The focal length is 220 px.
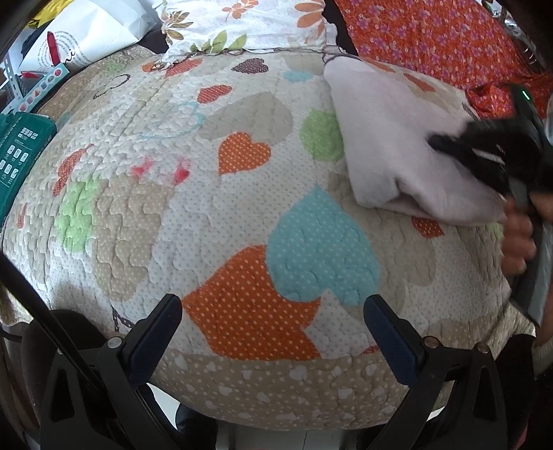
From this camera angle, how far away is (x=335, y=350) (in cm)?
12.8

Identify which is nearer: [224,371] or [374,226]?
[224,371]

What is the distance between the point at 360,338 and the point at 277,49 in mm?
534

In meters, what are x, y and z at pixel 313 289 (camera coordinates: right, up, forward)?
(0.026, -0.044, 0.142)

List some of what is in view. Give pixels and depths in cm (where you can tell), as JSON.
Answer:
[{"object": "white bag", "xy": [83, 36]}, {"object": "pale lilac folded garment", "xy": [387, 137], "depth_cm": 15.2}, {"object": "green box", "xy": [17, 148]}, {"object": "floral pillow", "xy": [240, 22]}, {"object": "orange flowered cloth", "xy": [433, 33]}, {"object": "heart-patterned quilt", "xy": [240, 172], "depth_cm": 19.2}]

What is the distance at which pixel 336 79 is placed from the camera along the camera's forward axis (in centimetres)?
23.2

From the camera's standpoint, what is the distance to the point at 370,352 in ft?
0.411

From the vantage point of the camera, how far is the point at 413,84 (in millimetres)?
335

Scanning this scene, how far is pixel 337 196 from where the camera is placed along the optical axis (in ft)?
0.584

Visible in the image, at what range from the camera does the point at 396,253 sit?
154mm

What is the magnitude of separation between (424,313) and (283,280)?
119mm

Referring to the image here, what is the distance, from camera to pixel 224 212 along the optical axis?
0.172 metres

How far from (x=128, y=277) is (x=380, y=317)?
183 millimetres

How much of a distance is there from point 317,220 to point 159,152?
0.189 m

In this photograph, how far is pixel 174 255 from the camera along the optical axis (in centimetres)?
15.4

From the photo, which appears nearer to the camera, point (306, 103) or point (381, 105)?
point (381, 105)

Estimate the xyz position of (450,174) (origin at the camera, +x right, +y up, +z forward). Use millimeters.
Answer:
(176, 52, 160)

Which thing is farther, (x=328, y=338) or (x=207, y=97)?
(x=207, y=97)
